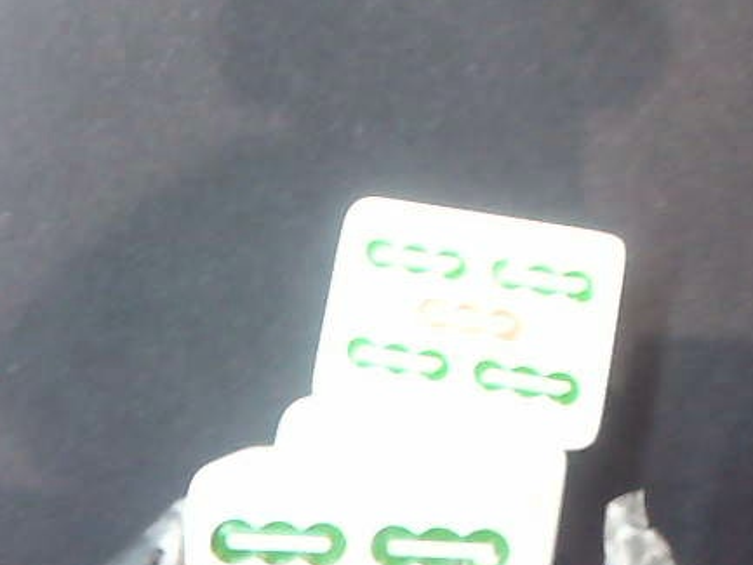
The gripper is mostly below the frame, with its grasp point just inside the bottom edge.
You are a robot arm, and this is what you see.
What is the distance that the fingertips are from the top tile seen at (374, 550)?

0.3cm

